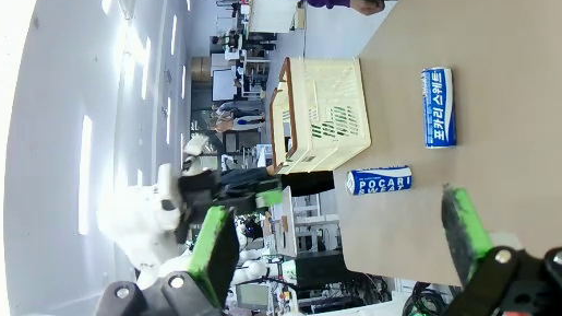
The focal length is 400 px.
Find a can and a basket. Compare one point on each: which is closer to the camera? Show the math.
Can: at (437, 80), depth ≈ 58.8 cm
Basket: at (318, 102), depth ≈ 83.2 cm
Depths: 58.8 < 83.2
Closer: can
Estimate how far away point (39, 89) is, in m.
2.257
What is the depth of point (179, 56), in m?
4.663
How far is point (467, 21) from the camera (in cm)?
55.6
